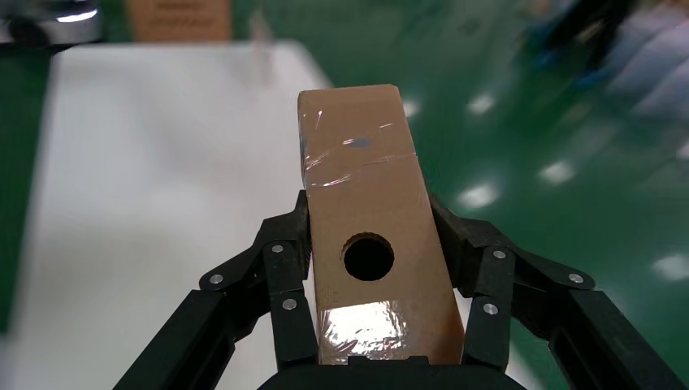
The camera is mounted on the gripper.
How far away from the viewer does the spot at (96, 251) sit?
Roughly 19.7 inches.
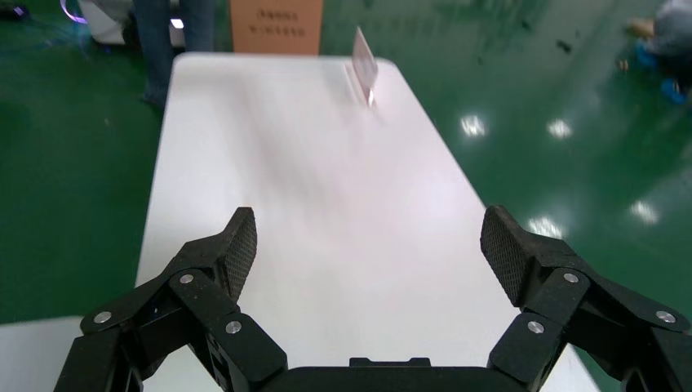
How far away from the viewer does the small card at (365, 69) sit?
Roughly 32.3 inches.
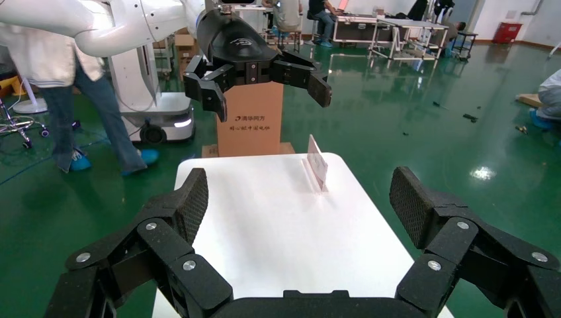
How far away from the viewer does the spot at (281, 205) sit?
Roughly 31.5 inches.
